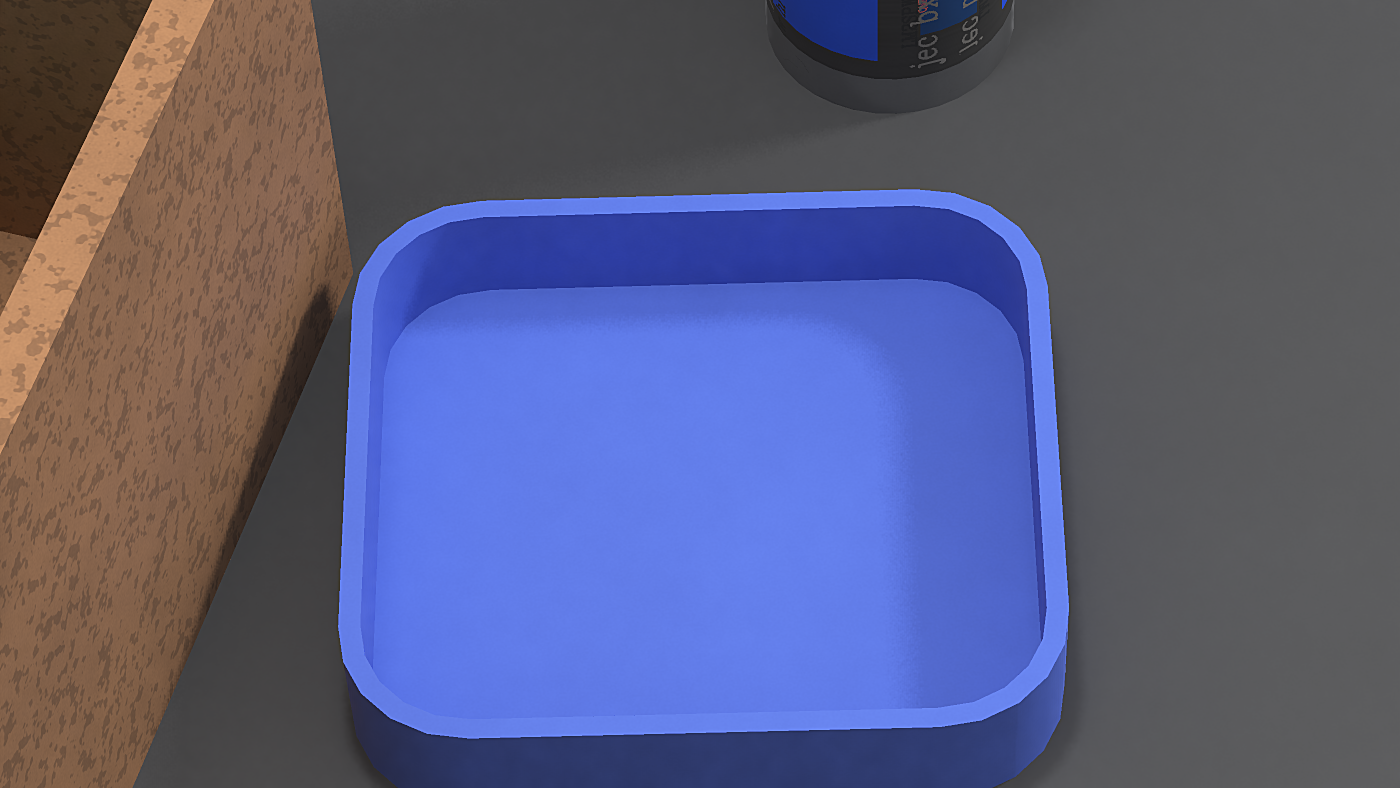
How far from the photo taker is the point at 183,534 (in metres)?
1.14

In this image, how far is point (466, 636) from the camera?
1.17 metres

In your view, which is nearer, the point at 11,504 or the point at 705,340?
the point at 11,504

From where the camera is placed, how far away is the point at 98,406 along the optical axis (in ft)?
3.46

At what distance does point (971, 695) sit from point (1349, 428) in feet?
0.43

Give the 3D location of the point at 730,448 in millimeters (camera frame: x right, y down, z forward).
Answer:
(8, 14, 1196)

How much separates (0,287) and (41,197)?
0.03 metres

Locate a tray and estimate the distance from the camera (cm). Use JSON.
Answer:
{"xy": [704, 495], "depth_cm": 118.7}

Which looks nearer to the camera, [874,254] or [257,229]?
[257,229]

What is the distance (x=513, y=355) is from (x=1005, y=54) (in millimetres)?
169

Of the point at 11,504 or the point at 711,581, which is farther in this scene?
the point at 711,581

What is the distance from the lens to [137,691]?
3.713ft

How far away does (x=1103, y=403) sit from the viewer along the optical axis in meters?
1.20

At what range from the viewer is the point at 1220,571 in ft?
3.85

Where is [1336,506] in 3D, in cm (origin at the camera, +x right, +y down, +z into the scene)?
(16.4, 2.9, 118.3)

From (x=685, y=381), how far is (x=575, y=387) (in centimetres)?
2.9

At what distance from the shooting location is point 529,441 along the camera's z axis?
119.9 centimetres

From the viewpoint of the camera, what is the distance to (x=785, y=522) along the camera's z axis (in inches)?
46.53
